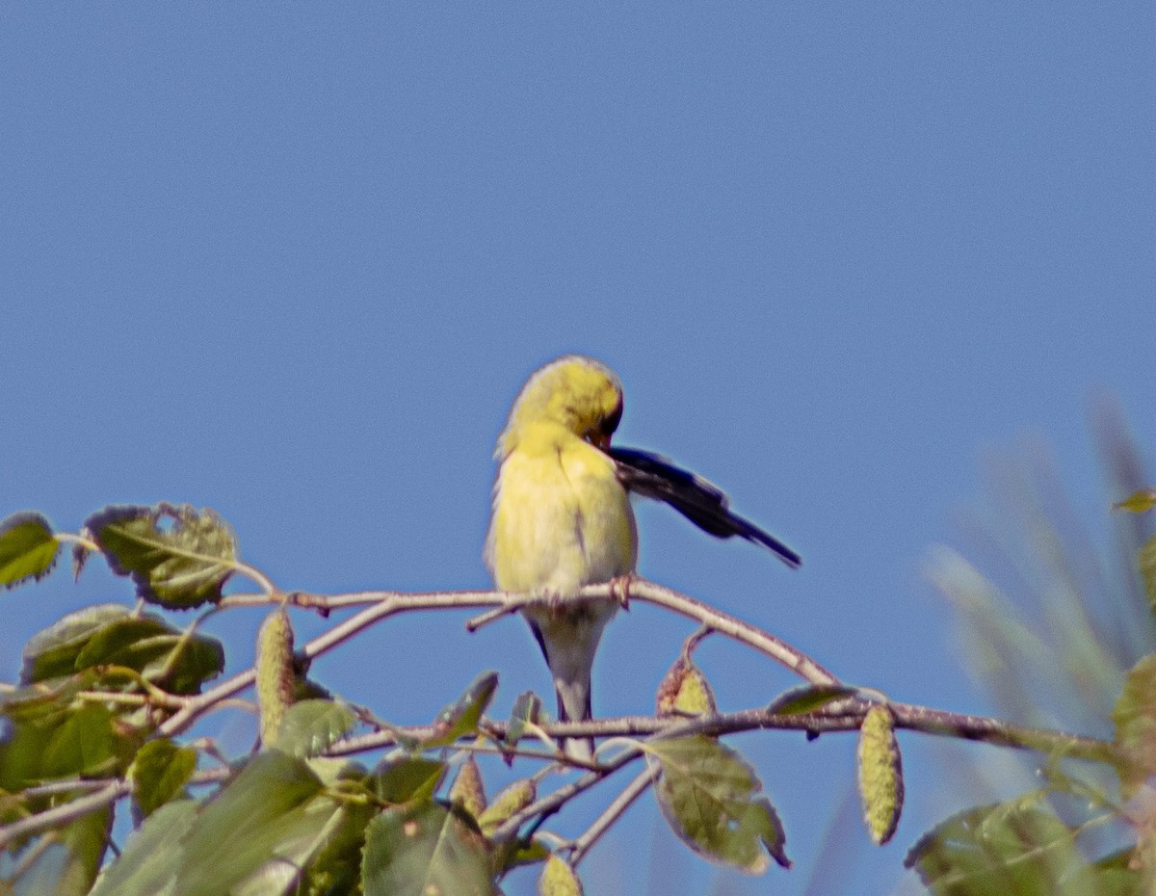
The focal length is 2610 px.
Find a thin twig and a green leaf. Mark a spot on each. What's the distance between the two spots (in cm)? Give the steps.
Thin twig: pixel (613, 813), depth ≈ 72.9 cm
Green leaf: pixel (122, 647), depth ≈ 78.2 cm
Gap in the image plane ≈ 15.2 cm
Depth gap = 78.2 − 72.9 = 5.3 cm
Total distance = √(gap in the image plane² + depth gap²) = √(15.2² + 5.3²) = 16.1 cm
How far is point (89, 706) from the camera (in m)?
0.75
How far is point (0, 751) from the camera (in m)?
0.74
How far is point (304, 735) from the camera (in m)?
0.68
